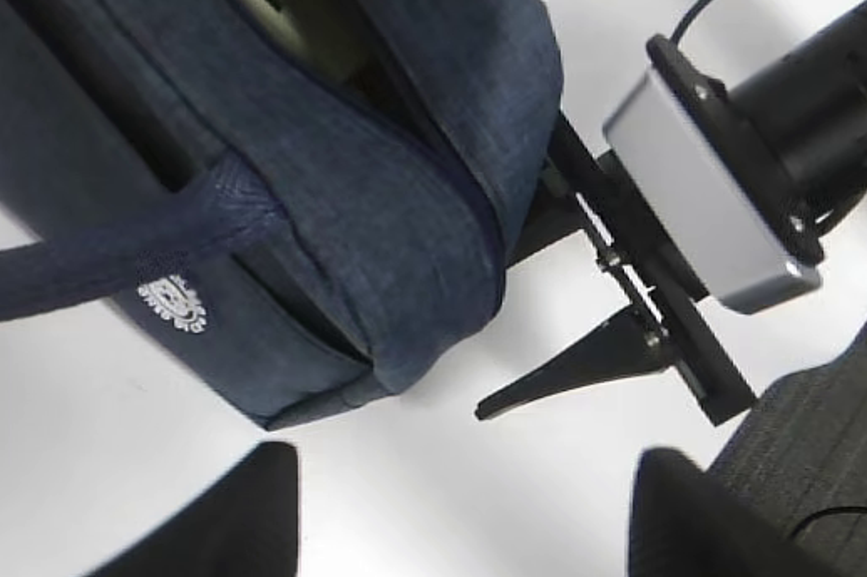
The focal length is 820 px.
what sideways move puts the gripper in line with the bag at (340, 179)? From here, 2.8 centimeters to the left.
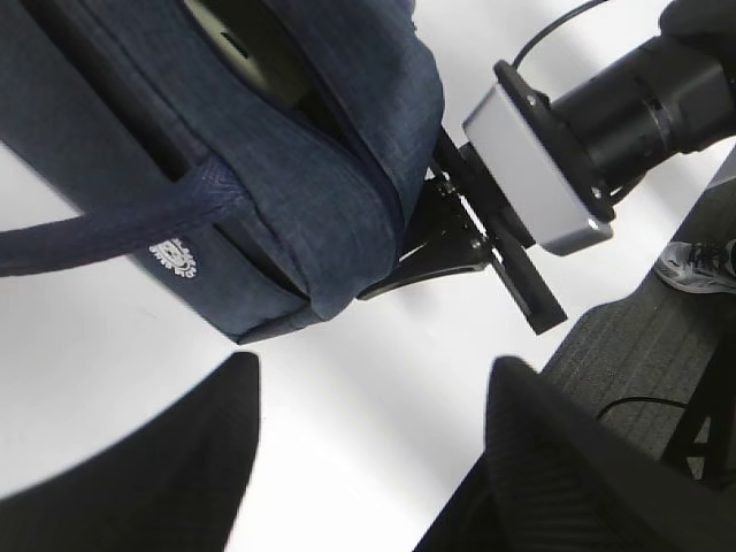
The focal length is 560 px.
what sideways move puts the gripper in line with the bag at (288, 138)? From here, 2.9 centimeters to the left.
